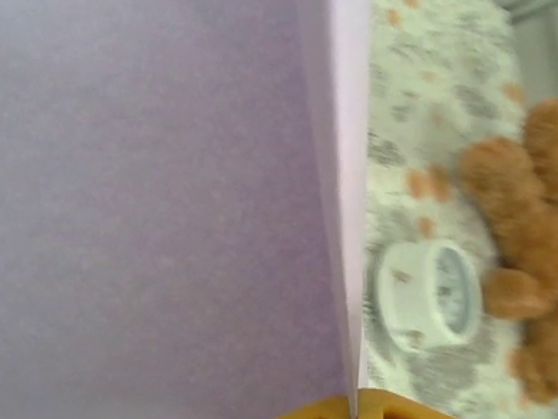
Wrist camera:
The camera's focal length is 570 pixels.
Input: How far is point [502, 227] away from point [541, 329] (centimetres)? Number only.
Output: 11.4
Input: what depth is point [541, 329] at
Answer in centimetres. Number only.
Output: 54.8
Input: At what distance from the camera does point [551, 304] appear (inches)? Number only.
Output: 21.3
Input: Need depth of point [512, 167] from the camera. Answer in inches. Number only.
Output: 18.8
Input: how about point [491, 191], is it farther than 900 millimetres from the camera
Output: no
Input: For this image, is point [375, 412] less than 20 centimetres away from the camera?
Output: yes
